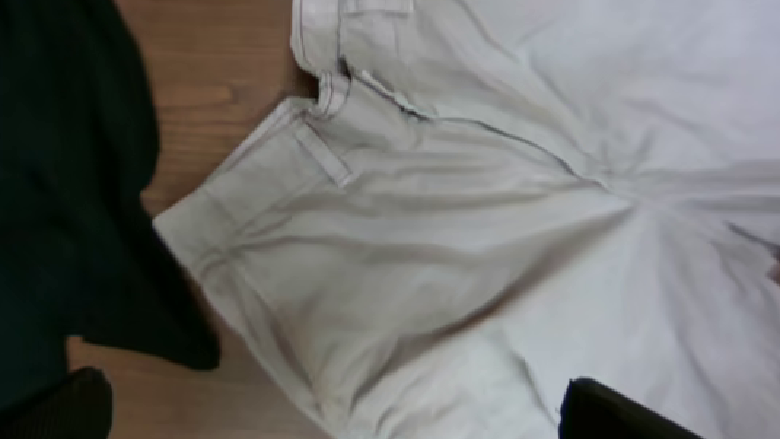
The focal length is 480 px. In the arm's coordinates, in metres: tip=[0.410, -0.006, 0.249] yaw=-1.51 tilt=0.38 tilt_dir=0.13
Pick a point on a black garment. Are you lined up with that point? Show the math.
Black garment: pixel (22, 260)
Going straight down, the gripper lands at: (347, 249)
Offset right in the picture ~ -0.229 m
Offset up in the picture ~ -0.009 m
Picture right, in the arm's axes = (cos(yaw), sin(yaw)) = (cos(-1.51), sin(-1.51)) = (0.061, -0.998)
Picture up, in the arm's axes = (-sin(yaw), cos(yaw)) = (0.998, 0.061)
Move = offset right * picture right + offset up * picture up = -0.229 * (0.061, -0.998) + (-0.009) * (0.998, 0.061) = (-0.023, 0.228) m
Target = tip + move = (0.410, -0.006) + (-0.023, 0.228) = (0.387, 0.222) m
Length of the move = sqrt((-0.023)**2 + 0.228**2) = 0.229 m
Lined up (within 0.02 m)? 0.229 >= 0.02, so no
